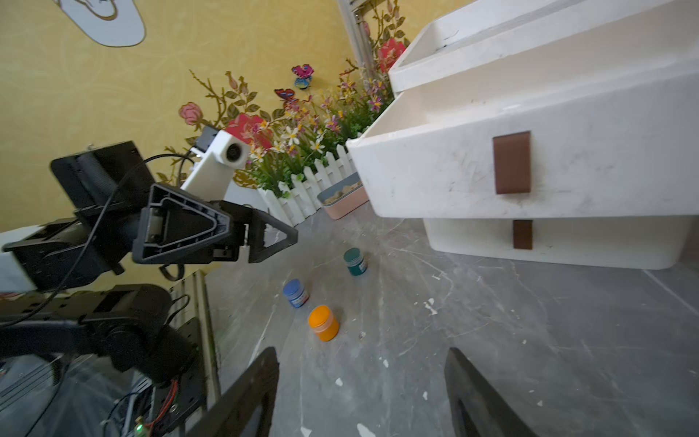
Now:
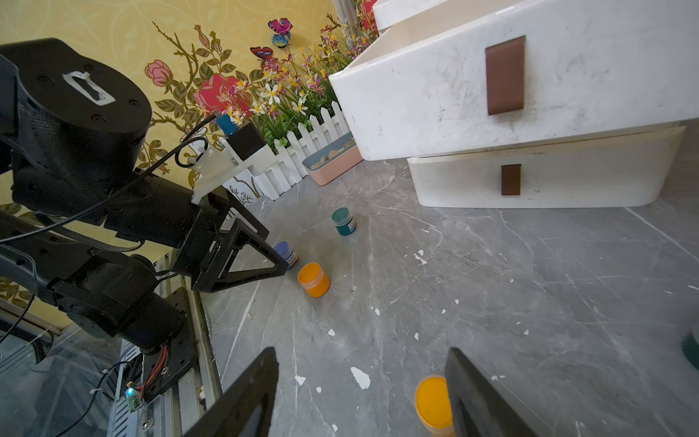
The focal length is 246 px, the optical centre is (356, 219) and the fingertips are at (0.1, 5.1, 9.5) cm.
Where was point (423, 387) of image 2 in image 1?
out of view
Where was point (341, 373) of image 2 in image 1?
[347, 429]
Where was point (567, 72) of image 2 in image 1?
[572, 163]
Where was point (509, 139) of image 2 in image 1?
[517, 214]
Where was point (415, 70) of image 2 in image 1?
[426, 148]
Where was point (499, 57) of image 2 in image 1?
[506, 146]
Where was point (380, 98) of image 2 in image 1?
[392, 166]
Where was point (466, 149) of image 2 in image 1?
[475, 217]
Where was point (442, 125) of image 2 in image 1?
[451, 195]
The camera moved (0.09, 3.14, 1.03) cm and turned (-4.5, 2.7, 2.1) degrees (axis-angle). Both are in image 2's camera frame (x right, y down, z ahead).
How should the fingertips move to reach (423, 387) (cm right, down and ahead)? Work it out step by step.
In image 1: out of view, so can't triangulate
Depth ~ 19.0 cm
Right of the camera ~ 5.2 cm
Down from the camera ~ 12.1 cm
From the fingertips = (right, down, depth) - fingertips = (5.2, 12.1, 19.0) - (0.1, 5.1, 9.5) = (5.1, 7.0, 9.5) cm
Between the fingers? no
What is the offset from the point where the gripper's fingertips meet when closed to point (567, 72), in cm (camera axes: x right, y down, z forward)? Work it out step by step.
In image 1: (572, 163)
Lens distortion: small
Without the rotation = (572, 163) rotated by (4.5, -2.7, -2.1) degrees = (554, 137)
Shift in y = 137 - 72 = 65 px
Pixels from centre = 137 - 219 = -82 px
Depth = (focal length * move down - pixels from centre * move ahead) / shift = (246 * 3.14 - (-82) * 1.03) / 65 = (772.44 - (-84.46)) / 65 = 856.9 / 65 = 13.2 cm
Right of the camera ~ 11.4 cm
Down from the camera ~ -7.4 cm
From the fingertips = (right, down, depth) - fingertips = (11.4, -7.4, 13.2) - (0.1, 5.1, 9.5) = (11.3, -12.5, 3.7) cm
Between the fingers? no
